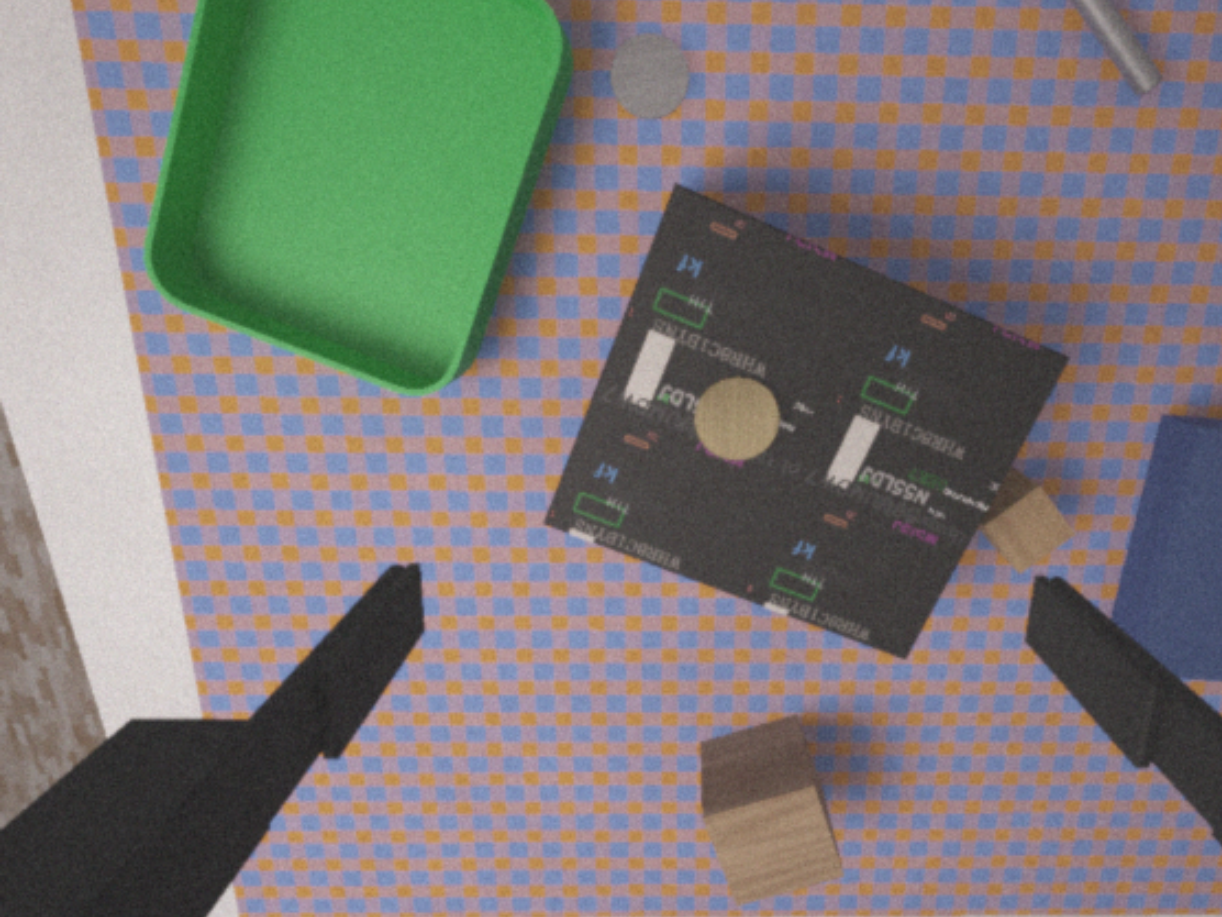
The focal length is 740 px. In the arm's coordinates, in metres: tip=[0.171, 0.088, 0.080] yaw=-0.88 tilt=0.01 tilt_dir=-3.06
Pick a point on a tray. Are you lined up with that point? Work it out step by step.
Tray: pixel (354, 144)
Where the gripper would land: (713, 454)
Gap right in the picture ≈ -0.116 m
Gap up in the picture ≈ 0.088 m
Picture right, in the arm's axes = (cos(yaw), sin(yaw)) = (cos(-0.88), sin(-0.88)) = (0.637, -0.771)
Picture up, in the arm's axes = (-sin(yaw), cos(yaw)) = (0.771, 0.637)
Move = gap right * picture right + gap up * picture up = -0.116 * (0.637, -0.771) + 0.088 * (0.771, 0.637) = (-0.006, 0.145) m
Goal = tip + move = (0.171, 0.088) + (-0.006, 0.145) = (0.165, 0.233) m
Distance to move = sqrt((-0.006)^2 + 0.145^2) = 0.145 m
Lined up (within 0.02 m)? 0.145 >= 0.02, so no
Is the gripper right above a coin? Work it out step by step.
Coin: pixel (737, 418)
Where the gripper would land: (713, 454)
Gap right in the picture ≈ 0.007 m
Gap up in the picture ≈ 0.011 m
Picture right, in the arm's axes = (cos(yaw), sin(yaw)) = (cos(-0.88), sin(-0.88)) = (0.637, -0.771)
Picture up, in the arm's axes = (-sin(yaw), cos(yaw)) = (0.771, 0.637)
Move = gap right * picture right + gap up * picture up = 0.007 * (0.637, -0.771) + 0.011 * (0.771, 0.637) = (0.013, 0.002) m
Goal = tip + move = (0.171, 0.088) + (0.013, 0.002) = (0.184, 0.090) m
Distance to move = sqrt(0.013^2 + 0.002^2) = 0.013 m
Lined up (within 0.02 m)? 0.013 < 0.02, so yes
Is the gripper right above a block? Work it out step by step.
Block: pixel (1205, 539)
Where the gripper would land: (713, 454)
Gap right in the picture ≈ 0.173 m
Gap up in the picture ≈ -0.034 m
Picture right, in the arm's axes = (cos(yaw), sin(yaw)) = (cos(-0.88), sin(-0.88)) = (0.637, -0.771)
Picture up, in the arm's axes = (-sin(yaw), cos(yaw)) = (0.771, 0.637)
Move = gap right * picture right + gap up * picture up = 0.173 * (0.637, -0.771) + (-0.034) * (0.771, 0.637) = (0.084, -0.155) m
Goal = tip + move = (0.171, 0.088) + (0.084, -0.155) = (0.255, -0.067) m
Distance to move = sqrt(0.084^2 + (-0.155)^2) = 0.176 m
Lined up (within 0.02 m)? 0.176 >= 0.02, so no
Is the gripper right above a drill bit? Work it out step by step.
Drill bit: pixel (1093, 5)
Where the gripper would land: (713, 454)
Gap right in the picture ≈ 0.113 m
Gap up in the picture ≈ 0.134 m
Picture right, in the arm's axes = (cos(yaw), sin(yaw)) = (cos(-0.88), sin(-0.88)) = (0.637, -0.771)
Picture up, in the arm's axes = (-sin(yaw), cos(yaw)) = (0.771, 0.637)
Move = gap right * picture right + gap up * picture up = 0.113 * (0.637, -0.771) + 0.134 * (0.771, 0.637) = (0.175, -0.002) m
Goal = tip + move = (0.171, 0.088) + (0.175, -0.002) = (0.346, 0.086) m
Distance to move = sqrt(0.175^2 + (-0.002)^2) = 0.175 m
Lined up (within 0.02 m)? 0.175 >= 0.02, so no
